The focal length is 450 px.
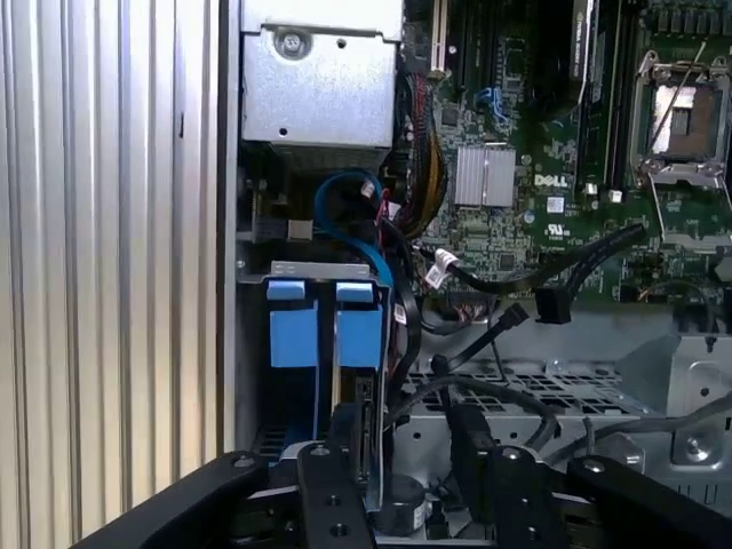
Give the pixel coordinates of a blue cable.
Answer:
(320, 204)

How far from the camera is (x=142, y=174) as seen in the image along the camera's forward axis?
34.1 centimetres

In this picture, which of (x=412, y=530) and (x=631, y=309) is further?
(x=631, y=309)

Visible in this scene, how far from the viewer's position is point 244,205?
0.685ft

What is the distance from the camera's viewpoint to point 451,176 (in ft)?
1.10

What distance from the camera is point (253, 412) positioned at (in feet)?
0.85

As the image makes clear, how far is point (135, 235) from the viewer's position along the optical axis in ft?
1.13

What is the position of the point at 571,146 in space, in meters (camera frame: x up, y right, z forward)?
(0.101, 0.155, 0.341)

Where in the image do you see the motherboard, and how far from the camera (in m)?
[539, 173], 0.342 m

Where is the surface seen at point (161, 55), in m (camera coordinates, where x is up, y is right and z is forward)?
(0.168, -0.153, 0.335)

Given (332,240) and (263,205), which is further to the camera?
(332,240)

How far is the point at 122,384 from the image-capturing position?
13.98 inches

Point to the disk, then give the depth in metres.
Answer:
(358, 332), 0.206 metres

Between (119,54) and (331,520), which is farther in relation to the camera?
(119,54)

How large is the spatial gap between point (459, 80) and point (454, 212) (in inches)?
3.69

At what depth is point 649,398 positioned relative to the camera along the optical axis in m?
0.30

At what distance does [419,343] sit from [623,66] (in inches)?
10.54

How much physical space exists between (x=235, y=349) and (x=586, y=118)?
0.30 meters

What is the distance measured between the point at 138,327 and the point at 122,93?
178 mm

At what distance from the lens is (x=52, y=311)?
1.131 ft
